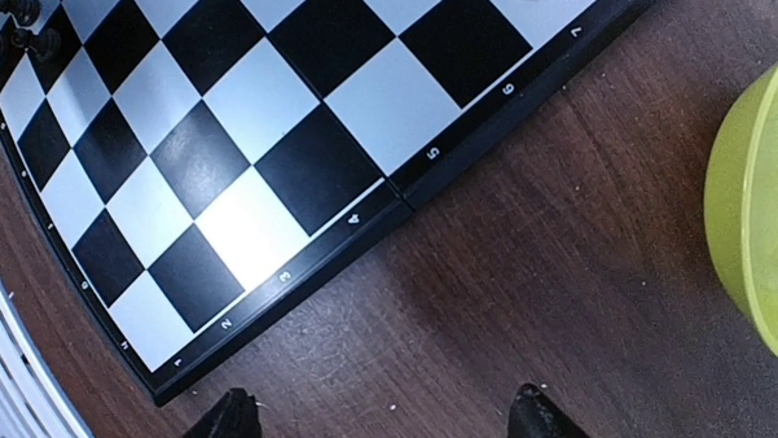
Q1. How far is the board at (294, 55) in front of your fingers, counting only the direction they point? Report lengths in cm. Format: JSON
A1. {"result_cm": 8.4}

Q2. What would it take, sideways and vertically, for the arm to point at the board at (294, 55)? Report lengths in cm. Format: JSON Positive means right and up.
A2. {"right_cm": -2.9, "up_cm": 6.7}

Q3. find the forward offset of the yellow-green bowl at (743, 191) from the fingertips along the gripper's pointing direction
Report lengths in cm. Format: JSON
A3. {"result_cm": 1.9}

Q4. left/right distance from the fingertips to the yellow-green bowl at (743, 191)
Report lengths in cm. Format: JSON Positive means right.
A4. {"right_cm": 9.9}

